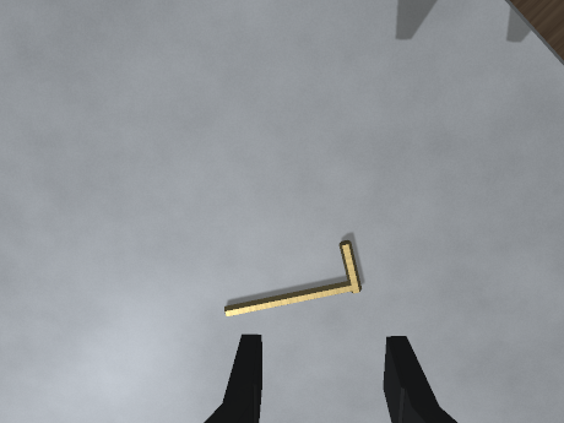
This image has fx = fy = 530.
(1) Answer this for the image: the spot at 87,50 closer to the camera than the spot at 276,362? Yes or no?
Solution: yes
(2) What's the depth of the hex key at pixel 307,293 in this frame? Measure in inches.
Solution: Estimated at 10.8 in.
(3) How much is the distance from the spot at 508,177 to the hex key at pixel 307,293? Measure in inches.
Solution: Somewhere around 4.5 in.
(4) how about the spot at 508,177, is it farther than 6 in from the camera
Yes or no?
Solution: yes
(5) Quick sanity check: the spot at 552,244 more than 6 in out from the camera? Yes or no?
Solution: yes
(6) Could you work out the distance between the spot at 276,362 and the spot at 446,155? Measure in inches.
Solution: 5.6 in or so.
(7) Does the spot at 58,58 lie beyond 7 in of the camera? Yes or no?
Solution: yes
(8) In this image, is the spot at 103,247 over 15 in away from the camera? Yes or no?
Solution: no
